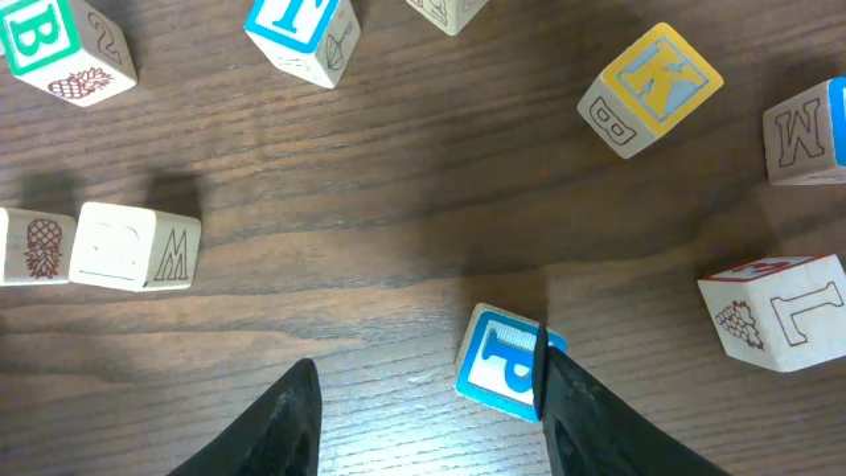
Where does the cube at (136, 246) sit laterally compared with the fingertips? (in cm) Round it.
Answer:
10 cm left
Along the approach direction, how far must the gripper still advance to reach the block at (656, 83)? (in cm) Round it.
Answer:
roughly 8 cm
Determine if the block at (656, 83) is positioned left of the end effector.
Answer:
no
